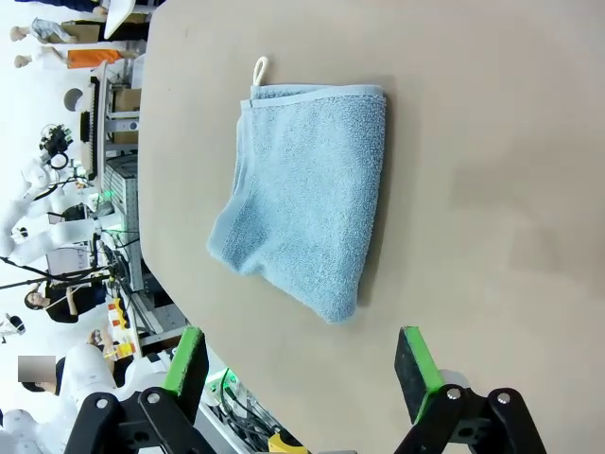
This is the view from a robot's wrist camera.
distance from the surface at (234,177) to the surface at (536,50) is roughly 12 inches
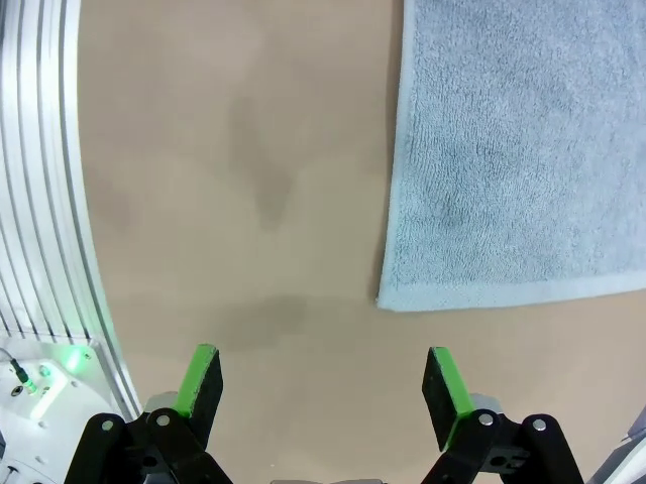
distance from the surface at (519,102) to the surface at (612,367) is roughly 11 inches
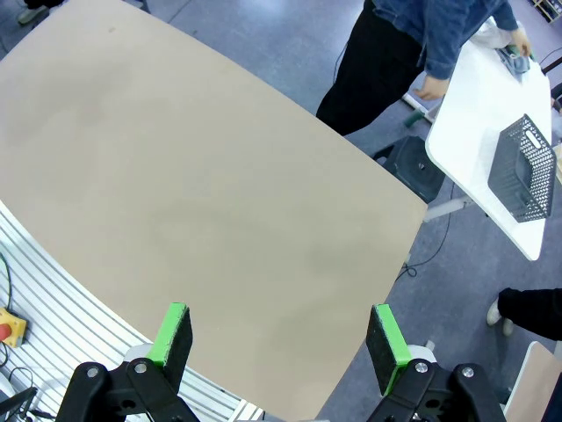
distance from the surface at (61,391) to the surface at (315,185) is roughly 32 inches
